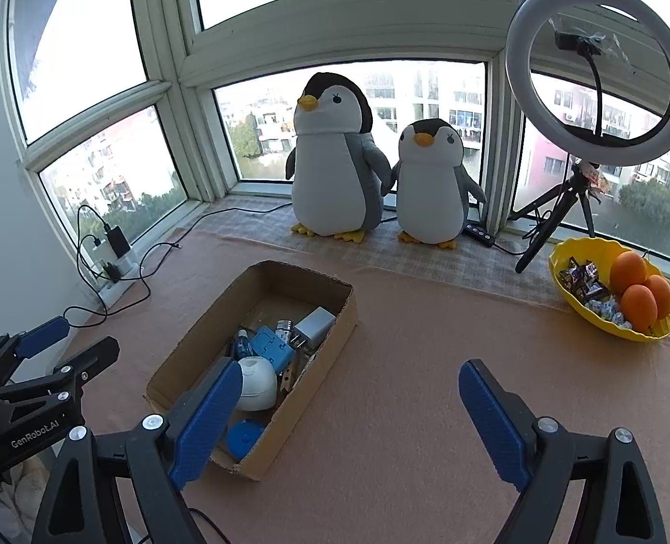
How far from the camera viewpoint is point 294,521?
0.223 metres

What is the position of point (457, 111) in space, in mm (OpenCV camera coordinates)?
(212, -284, 441)

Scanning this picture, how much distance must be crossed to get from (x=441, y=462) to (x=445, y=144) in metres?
0.417

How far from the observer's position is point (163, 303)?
0.502 m

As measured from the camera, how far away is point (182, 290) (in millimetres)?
523

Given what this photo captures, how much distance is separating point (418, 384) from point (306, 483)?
17.1 cm

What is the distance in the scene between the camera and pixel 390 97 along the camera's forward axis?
1.568 ft

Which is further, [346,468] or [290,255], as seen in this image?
[290,255]

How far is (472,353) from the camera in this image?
1.117 ft

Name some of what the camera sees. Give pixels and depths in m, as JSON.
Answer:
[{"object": "white rounded gadget", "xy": [257, 384], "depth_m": 0.290}, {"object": "open cardboard box", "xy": [336, 330], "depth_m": 0.339}, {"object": "blue round lid", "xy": [243, 438], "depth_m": 0.282}, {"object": "tripod", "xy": [579, 184], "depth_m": 0.319}]

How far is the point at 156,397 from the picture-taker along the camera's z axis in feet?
0.999

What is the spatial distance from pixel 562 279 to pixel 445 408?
26.7 centimetres

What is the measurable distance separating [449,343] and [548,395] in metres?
0.150

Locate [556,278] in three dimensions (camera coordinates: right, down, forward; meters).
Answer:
(0.330, 0.007, 0.360)

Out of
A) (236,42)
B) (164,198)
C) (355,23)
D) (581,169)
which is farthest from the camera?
(164,198)

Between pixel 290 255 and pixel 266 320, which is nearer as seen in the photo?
pixel 266 320

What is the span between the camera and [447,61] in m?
0.382

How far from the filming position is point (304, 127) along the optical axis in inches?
18.28
